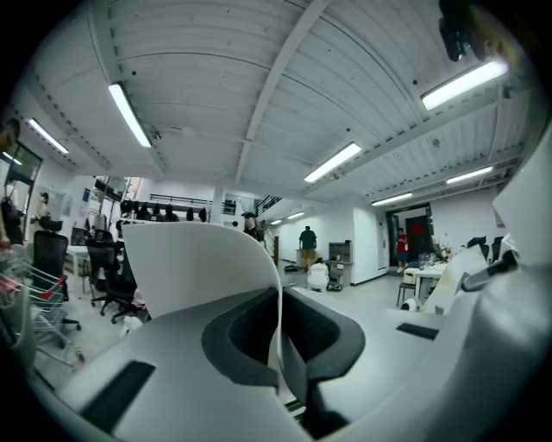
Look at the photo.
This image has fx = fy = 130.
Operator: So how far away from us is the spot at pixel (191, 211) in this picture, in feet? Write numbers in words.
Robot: Eight feet
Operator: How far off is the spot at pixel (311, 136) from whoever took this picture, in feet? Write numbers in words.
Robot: Six feet
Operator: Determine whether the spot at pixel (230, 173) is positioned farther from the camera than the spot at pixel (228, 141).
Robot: Yes
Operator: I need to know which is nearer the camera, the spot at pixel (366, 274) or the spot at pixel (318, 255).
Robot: The spot at pixel (366, 274)
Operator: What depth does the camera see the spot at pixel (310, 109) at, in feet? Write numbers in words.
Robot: Five feet
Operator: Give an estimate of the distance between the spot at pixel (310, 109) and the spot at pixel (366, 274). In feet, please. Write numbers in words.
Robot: Fifteen feet
